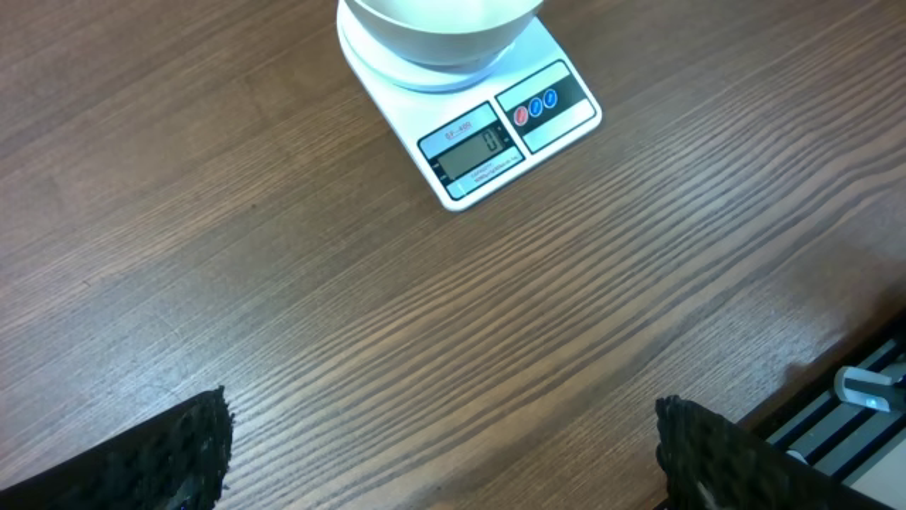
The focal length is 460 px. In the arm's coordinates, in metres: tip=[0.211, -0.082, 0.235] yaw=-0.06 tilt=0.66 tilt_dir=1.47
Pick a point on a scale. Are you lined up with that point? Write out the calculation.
Scale: at (486, 115)
Where the gripper would land if it went straight down: (439, 369)
Error right in the image ≈ 0.032 m
Error up in the image ≈ 0.193 m
Image right, in the arm's axes = (cos(yaw), sin(yaw)) = (cos(-0.06), sin(-0.06)) = (0.998, -0.060)
Image up, in the arm's axes = (-sin(yaw), cos(yaw)) = (0.060, 0.998)
Move = error right · image right + error up · image up = 0.032 · (0.998, -0.060) + 0.193 · (0.060, 0.998) = (0.044, 0.191) m
New position = tip + move = (0.211, -0.082) + (0.044, 0.191) = (0.255, 0.109) m
Length of the move = √(0.044² + 0.191²) = 0.196 m
Lined up (within 0.02 m)? 0.196 ≥ 0.02, so no
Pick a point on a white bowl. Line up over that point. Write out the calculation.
White bowl: at (439, 33)
Where the gripper would land if it went straight down: (439, 369)
Error right in the image ≈ -0.005 m
Error up in the image ≈ 0.199 m
Image right, in the arm's axes = (cos(yaw), sin(yaw)) = (cos(-0.06), sin(-0.06)) = (0.998, -0.060)
Image up, in the arm's axes = (-sin(yaw), cos(yaw)) = (0.060, 0.998)
Move = error right · image right + error up · image up = -0.005 · (0.998, -0.060) + 0.199 · (0.060, 0.998) = (0.007, 0.199) m
New position = tip + move = (0.211, -0.082) + (0.007, 0.199) = (0.218, 0.117) m
Length of the move = √(0.007² + 0.199²) = 0.199 m
Lined up already (within 0.02 m)? 0.199 ≥ 0.02, so no
